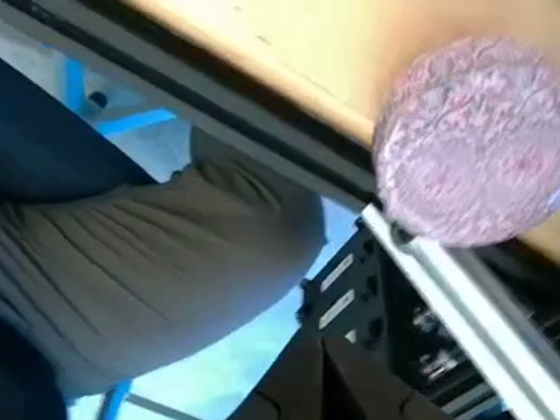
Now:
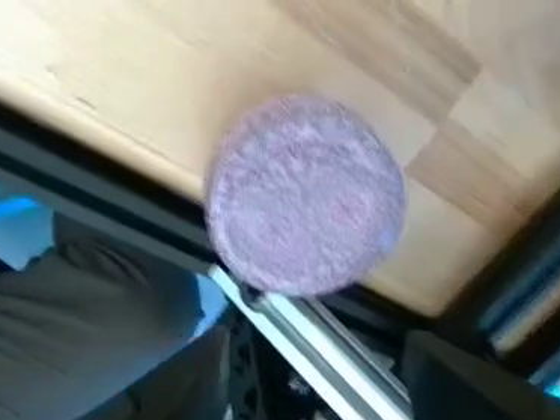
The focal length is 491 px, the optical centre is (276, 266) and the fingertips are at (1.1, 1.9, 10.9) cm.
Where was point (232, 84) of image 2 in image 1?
[413, 22]
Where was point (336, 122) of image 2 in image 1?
[529, 73]
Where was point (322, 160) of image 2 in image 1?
[506, 114]
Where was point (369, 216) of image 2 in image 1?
[545, 174]
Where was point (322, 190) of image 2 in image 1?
[500, 145]
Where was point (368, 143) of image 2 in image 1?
out of view
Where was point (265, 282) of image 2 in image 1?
[424, 229]
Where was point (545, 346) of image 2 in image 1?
out of view
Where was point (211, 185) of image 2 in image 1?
[383, 131]
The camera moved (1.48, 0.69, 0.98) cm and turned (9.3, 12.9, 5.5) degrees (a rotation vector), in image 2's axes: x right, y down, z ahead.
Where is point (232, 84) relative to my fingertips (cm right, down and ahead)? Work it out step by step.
Match in image 1: (413, 22)
Lens distortion: small
Corrected for the turn = (413, 22) rotated by (-9.3, -12.9, -5.5) degrees = (276, 115)
Parallax in x = 276 - 232 = 44 px
Pixels from centre = 276 - 276 = 0 px
Depth = (focal length * move right - pixels from centre * move ahead) / parallax = (491 * 1.48 - 0 * 0.98) / 44 = (726.68 - 0) / 44 = 726.68 / 44 = 16.5 cm
Right of the camera = (x - centre x) * depth / focal length = (232 - 276) * 16.5 / 491 = -1.5 cm
Down from the camera = (y - centre y) * depth / focal length = (84 - 266) * 16.5 / 491 = -6.1 cm
From the fingertips = (right, down, depth) - fingertips = (-1.5, -6.1, 16.5) - (1.1, 1.9, 10.9) = (-2.6, -8.0, 5.6) cm
Between the fingers? no
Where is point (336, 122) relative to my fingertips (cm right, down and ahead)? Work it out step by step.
Match in image 1: (529, 73)
Lens distortion: small
Corrected for the turn = (529, 73) rotated by (-9.3, -12.9, -5.5) degrees = (380, 156)
Parallax in x = 380 - 336 = 44 px
Pixels from centre = 380 - 276 = 104 px
Depth = (focal length * move right - pixels from centre * move ahead) / parallax = (491 * 1.48 - 104 * 0.98) / 44 = (726.68 - 101.92) / 44 = 624.76 / 44 = 14.2 cm
Right of the camera = (x - centre x) * depth / focal length = (336 - 276) * 14.2 / 491 = 1.7 cm
Down from the camera = (y - centre y) * depth / focal length = (122 - 266) * 14.2 / 491 = -4.2 cm
From the fingertips = (right, down, depth) - fingertips = (1.7, -4.2, 14.2) - (1.1, 1.9, 10.9) = (0.6, -6.1, 3.3) cm
Between the fingers? no
